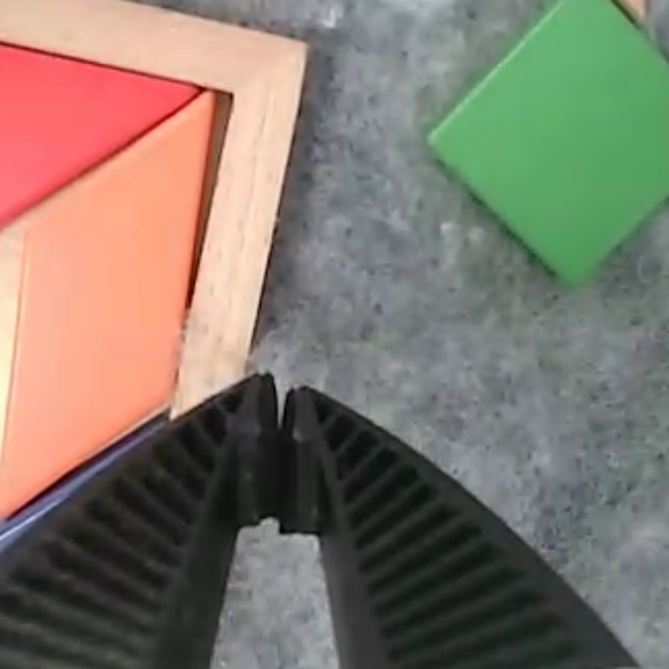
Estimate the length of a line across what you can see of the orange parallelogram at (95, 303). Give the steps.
Actual span: about 2.5 cm
Edges: (21, 292), (184, 317)
Span in pixels = sqrt((184 - 21)^2 + (317 - 292)^2) = 165 px
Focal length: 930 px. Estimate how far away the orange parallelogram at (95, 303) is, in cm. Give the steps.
Distance = focal length * actual span / span in pixels = 930 * 2.5 / 165 = 14.1 cm
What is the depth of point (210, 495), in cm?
10.4
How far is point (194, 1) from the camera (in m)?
0.150
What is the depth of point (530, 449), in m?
0.164
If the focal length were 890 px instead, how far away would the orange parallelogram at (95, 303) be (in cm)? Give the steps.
Distance = focal length * actual span / span in pixels = 890 * 2.5 / 165 = 13.5 cm
